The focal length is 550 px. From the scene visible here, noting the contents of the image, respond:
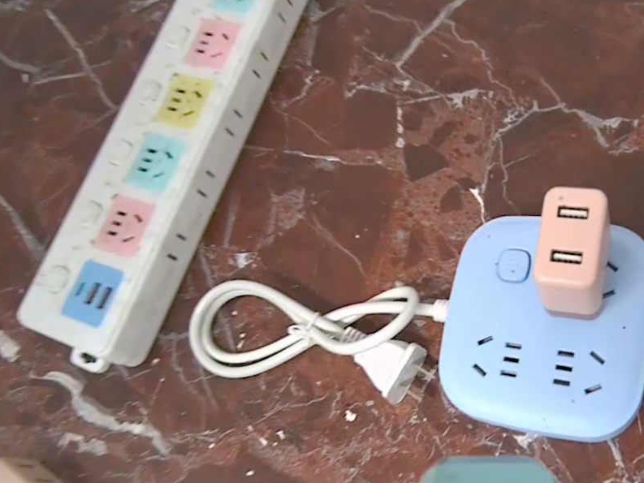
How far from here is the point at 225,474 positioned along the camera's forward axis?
327mm

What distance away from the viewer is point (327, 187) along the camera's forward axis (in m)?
0.37

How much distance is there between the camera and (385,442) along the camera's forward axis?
0.29 m

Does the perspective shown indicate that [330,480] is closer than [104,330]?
Yes

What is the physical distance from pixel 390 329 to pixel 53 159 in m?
0.33

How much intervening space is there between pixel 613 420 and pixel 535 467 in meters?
0.15

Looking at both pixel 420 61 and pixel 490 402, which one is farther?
pixel 420 61

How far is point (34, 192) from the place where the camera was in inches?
19.44

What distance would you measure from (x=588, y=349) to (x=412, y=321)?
0.346 ft

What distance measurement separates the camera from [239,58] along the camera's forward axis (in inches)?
15.77

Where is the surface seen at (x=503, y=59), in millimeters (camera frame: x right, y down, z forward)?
(113, -106, 342)

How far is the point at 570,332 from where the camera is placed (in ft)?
0.76

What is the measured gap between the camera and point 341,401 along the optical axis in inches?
12.17

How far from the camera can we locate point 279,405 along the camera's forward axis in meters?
0.33

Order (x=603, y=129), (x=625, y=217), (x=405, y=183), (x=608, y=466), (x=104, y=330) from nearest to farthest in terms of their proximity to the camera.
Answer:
(x=608, y=466)
(x=625, y=217)
(x=603, y=129)
(x=405, y=183)
(x=104, y=330)

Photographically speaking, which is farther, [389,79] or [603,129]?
[389,79]

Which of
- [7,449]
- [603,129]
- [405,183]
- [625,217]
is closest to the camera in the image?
[625,217]

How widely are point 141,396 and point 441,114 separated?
246 millimetres

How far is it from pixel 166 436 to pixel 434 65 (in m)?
0.27

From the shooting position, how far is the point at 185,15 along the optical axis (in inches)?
17.35

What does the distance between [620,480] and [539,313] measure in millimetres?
84

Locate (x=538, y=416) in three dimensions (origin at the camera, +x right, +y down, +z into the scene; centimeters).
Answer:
(9.5, 7.3, 22.6)

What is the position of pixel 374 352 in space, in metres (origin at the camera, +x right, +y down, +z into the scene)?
(0.028, 0.055, 0.291)
